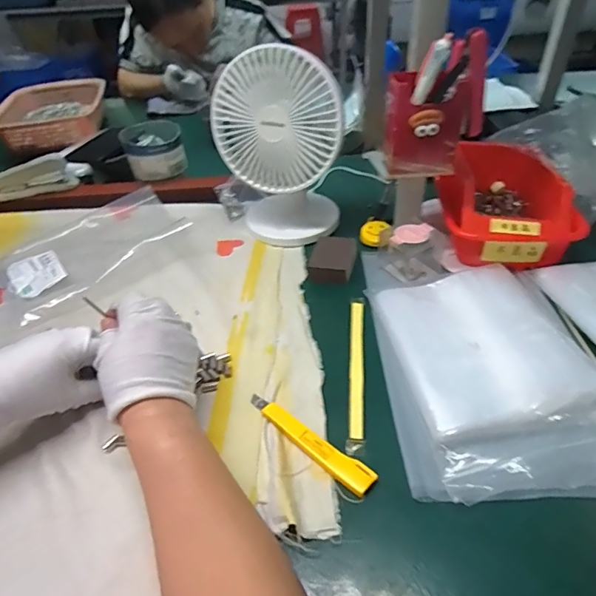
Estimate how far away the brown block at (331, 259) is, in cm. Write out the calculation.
Edge pixels: (308, 259), (355, 259)
True size across the line of sight ≈ 6.0 cm
Size in the image = 355 − 308 = 47 px
Focal length ≈ 450 px
Distance = focal length × true size ÷ size in the image = 450 × 6.0 ÷ 47 = 57.4 cm
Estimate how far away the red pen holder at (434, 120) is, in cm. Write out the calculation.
Edge pixels: (454, 38), (446, 174)
True size across the line of sight ≈ 14.2 cm
Size in the image = √((454 − 446)² + (174 − 38)²) = 136 px
Distance = focal length × true size ÷ size in the image = 450 × 14.2 ÷ 136 = 47.0 cm
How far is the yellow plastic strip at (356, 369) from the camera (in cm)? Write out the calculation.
Edge pixels: (357, 299), (356, 440)
True size across the line of sight ≈ 14.2 cm
Size in the image = √((357 − 356)² + (440 − 299)²) = 141 px
Distance = focal length × true size ÷ size in the image = 450 × 14.2 ÷ 141 = 45.3 cm
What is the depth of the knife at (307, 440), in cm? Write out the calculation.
Edge pixels: (251, 396), (370, 488)
True size across the line of sight ≈ 12.7 cm
Size in the image = √((370 − 251)² + (488 − 396)²) = 150 px
Distance = focal length × true size ÷ size in the image = 450 × 12.7 ÷ 150 = 38.1 cm
